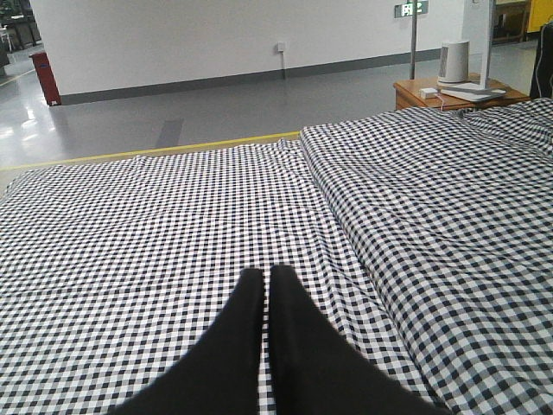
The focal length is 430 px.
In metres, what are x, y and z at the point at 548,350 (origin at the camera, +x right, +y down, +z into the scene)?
(0.342, 0.196, 0.521)

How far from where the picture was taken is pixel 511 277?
25.03 inches

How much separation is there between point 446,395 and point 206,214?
27.54 inches

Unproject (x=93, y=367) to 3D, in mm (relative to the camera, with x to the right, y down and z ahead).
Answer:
(-270, 282, 678)

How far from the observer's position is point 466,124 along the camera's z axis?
124.1 centimetres

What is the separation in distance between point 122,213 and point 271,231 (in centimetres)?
43.5

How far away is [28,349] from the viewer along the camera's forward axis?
740mm

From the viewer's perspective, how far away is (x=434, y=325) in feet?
1.955

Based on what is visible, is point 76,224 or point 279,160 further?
point 279,160

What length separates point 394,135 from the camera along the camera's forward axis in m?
1.236

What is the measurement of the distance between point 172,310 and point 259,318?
732 mm

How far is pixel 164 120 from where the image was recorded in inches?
145.66

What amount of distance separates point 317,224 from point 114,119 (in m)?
3.390

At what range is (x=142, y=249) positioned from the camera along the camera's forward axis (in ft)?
3.207

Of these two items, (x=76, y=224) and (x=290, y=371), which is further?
(x=76, y=224)

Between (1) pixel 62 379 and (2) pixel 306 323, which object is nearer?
(2) pixel 306 323

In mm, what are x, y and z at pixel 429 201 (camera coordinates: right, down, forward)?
(334, 27, 880)

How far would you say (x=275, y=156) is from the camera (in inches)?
54.68

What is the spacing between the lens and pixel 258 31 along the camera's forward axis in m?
4.419

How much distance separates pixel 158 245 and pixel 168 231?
0.061 meters

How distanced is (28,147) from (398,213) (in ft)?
11.514

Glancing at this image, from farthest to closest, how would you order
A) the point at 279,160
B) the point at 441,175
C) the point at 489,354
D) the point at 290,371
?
the point at 279,160 → the point at 441,175 → the point at 489,354 → the point at 290,371

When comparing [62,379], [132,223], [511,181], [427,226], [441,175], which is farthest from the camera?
[132,223]
